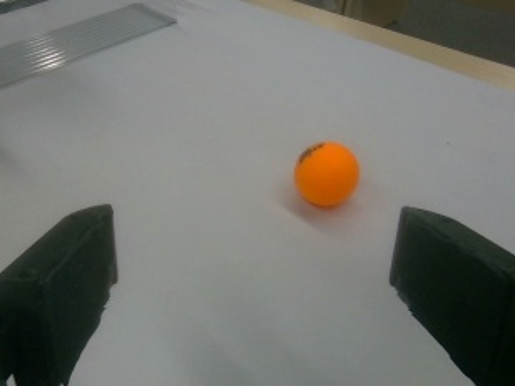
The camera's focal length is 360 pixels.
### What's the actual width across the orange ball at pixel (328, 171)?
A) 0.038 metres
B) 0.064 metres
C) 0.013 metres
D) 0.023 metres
A

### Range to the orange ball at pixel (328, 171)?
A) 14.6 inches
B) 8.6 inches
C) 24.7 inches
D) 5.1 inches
B

